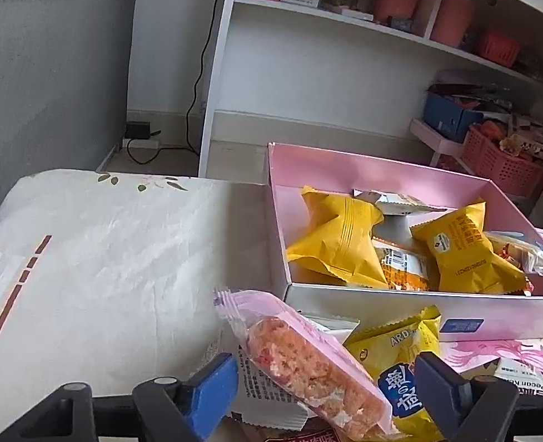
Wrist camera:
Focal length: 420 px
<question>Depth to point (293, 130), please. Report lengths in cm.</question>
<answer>123.5 cm.</answer>
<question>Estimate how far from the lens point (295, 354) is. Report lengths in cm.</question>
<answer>15.3 cm.</answer>
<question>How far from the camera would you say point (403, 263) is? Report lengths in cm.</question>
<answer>30.2 cm.</answer>
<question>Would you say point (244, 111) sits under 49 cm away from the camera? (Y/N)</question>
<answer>N.</answer>
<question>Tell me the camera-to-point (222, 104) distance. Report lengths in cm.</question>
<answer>117.6 cm.</answer>
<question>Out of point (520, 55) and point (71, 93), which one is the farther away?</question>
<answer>Point (520, 55).</answer>
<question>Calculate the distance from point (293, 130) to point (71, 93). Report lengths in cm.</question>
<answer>73.1 cm.</answer>
